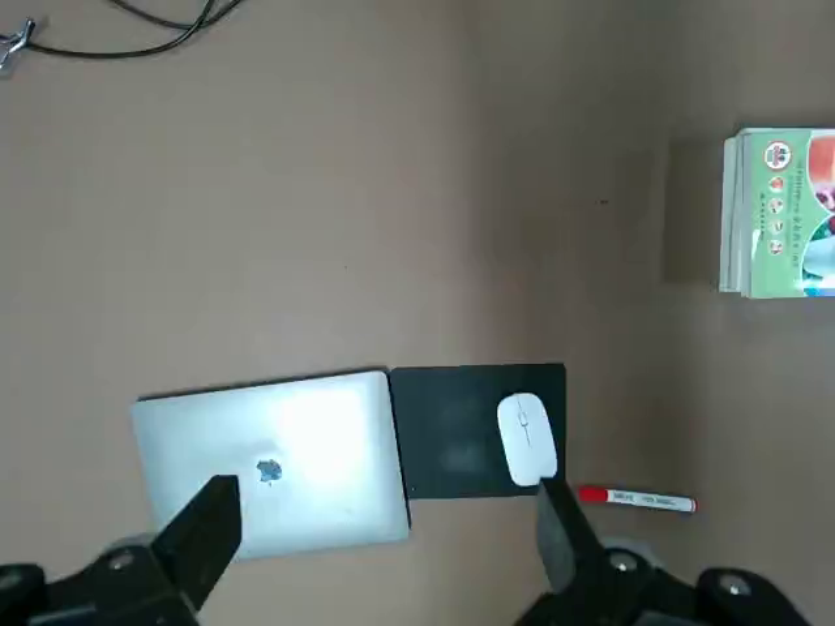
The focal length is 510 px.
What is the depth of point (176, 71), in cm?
55.7
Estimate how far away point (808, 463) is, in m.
0.612
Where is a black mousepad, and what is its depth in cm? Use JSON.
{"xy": [445, 404], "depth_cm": 59.9}
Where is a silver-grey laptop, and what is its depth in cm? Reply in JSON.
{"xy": [308, 446], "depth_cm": 59.7}
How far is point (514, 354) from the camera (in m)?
0.595
